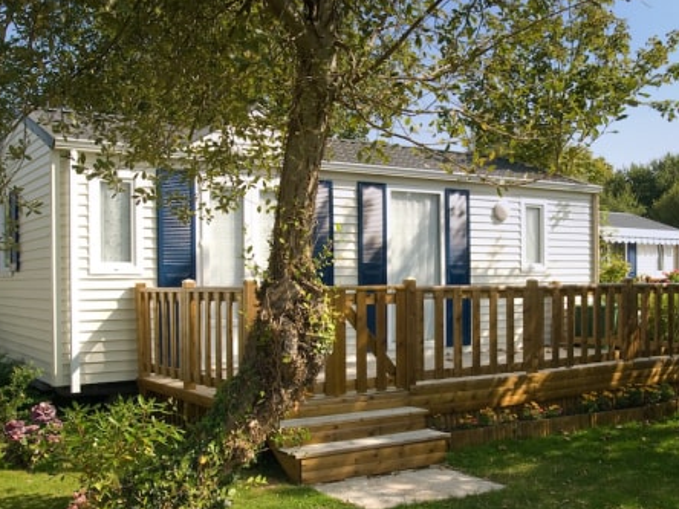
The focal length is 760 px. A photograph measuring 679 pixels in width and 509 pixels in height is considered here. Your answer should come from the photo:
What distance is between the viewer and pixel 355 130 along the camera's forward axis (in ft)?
19.8

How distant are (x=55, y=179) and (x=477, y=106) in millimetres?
5036

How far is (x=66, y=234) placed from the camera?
8.44m

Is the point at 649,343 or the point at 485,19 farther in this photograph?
the point at 649,343

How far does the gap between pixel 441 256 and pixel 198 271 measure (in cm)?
353

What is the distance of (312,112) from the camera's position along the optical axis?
4430 mm

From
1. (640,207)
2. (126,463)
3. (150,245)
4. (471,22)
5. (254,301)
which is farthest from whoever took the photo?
(640,207)

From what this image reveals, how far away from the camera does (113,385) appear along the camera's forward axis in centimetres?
868

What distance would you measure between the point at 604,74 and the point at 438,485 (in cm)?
331

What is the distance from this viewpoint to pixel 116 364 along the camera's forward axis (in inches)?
341

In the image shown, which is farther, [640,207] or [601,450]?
[640,207]

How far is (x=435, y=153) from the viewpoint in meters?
5.56

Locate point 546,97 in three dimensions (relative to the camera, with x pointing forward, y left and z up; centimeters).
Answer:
(514, -142, 108)

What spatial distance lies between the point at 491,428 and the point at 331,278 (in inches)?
127

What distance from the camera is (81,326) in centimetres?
843

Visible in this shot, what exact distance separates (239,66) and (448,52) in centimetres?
146

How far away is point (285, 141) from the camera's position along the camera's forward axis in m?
4.90

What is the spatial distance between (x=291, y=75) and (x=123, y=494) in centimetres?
303

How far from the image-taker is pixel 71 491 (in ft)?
20.2

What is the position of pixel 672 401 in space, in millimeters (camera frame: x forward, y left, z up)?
(8538, -3901, -1721)

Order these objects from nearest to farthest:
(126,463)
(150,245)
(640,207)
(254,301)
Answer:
(126,463) → (254,301) → (150,245) → (640,207)

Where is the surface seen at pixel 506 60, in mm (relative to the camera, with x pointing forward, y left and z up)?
(5246, -1166, 1349)

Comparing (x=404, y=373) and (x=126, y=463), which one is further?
(x=404, y=373)
